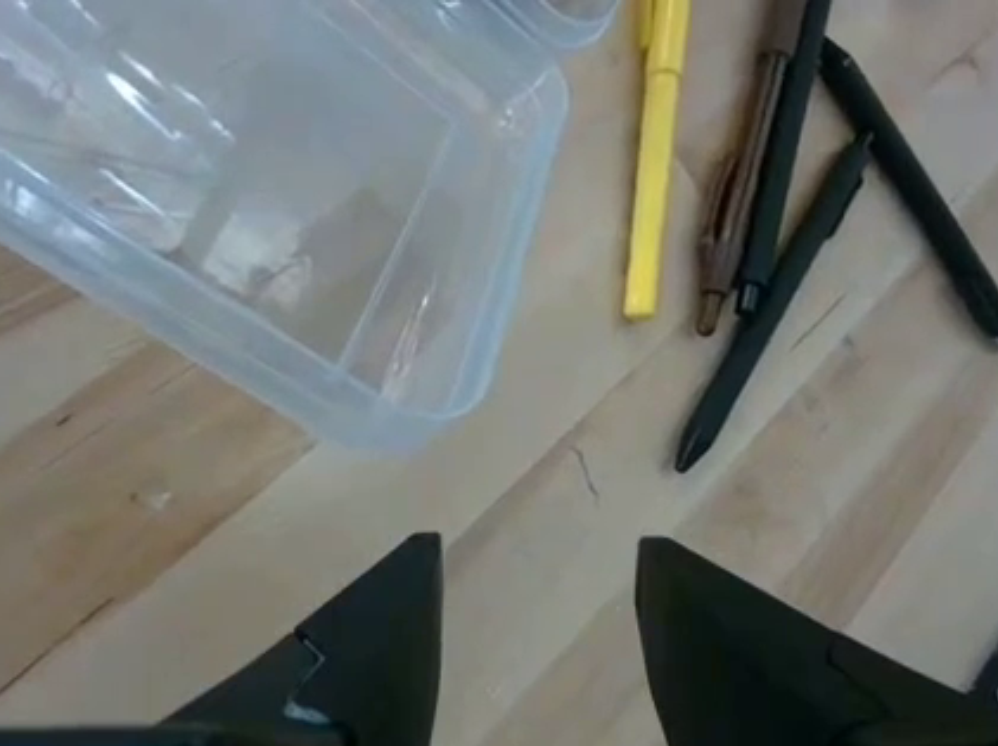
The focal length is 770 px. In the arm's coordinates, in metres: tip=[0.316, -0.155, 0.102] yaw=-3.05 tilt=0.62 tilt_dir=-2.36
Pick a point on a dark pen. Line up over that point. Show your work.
Dark pen: at (847, 174)
Spot straight below the gripper: (328, 521)
Gap right in the picture ≈ 0.177 m
Gap up in the picture ≈ 0.113 m
Picture right, in the arm's axes = (cos(yaw), sin(yaw)) = (cos(-3.05), sin(-3.05)) = (-0.996, -0.091)
Picture up, in the arm's axes = (-sin(yaw), cos(yaw)) = (0.091, -0.996)
Move = gap right * picture right + gap up * picture up = 0.177 * (-0.996, -0.091) + 0.113 * (0.091, -0.996) = (-0.166, -0.129) m
Target = tip + move = (0.316, -0.155) + (-0.166, -0.129) = (0.150, -0.284) m
Length of the move = sqrt((-0.166)^2 + (-0.129)^2) = 0.210 m
Already lined up (within 0.02 m)? 0.210 >= 0.02, so no
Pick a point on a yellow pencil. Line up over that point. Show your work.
Yellow pencil: at (641, 292)
Spot straight below the gripper: (328, 521)
Gap right in the picture ≈ 0.090 m
Gap up in the picture ≈ 0.064 m
Picture right, in the arm's axes = (cos(yaw), sin(yaw)) = (cos(-3.05), sin(-3.05)) = (-0.996, -0.091)
Picture up, in the arm's axes = (-sin(yaw), cos(yaw)) = (0.091, -0.996)
Move = gap right * picture right + gap up * picture up = 0.090 * (-0.996, -0.091) + 0.064 * (0.091, -0.996) = (-0.084, -0.072) m
Target = tip + move = (0.316, -0.155) + (-0.084, -0.072) = (0.232, -0.227) m
Length of the move = sqrt((-0.084)^2 + (-0.072)^2) = 0.111 m
Already lined up (within 0.02 m)? 0.111 >= 0.02, so no
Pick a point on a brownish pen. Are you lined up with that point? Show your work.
Brownish pen: at (731, 202)
Spot straight below the gripper: (328, 521)
Gap right in the picture ≈ 0.125 m
Gap up in the picture ≈ 0.096 m
Picture right, in the arm's axes = (cos(yaw), sin(yaw)) = (cos(-3.05), sin(-3.05)) = (-0.996, -0.091)
Picture up, in the arm's axes = (-sin(yaw), cos(yaw)) = (0.091, -0.996)
Move = gap right * picture right + gap up * picture up = 0.125 * (-0.996, -0.091) + 0.096 * (0.091, -0.996) = (-0.116, -0.107) m
Target = tip + move = (0.316, -0.155) + (-0.116, -0.107) = (0.200, -0.262) m
Length of the move = sqrt((-0.116)^2 + (-0.107)^2) = 0.158 m
Lined up (within 0.02 m)? 0.158 >= 0.02, so no
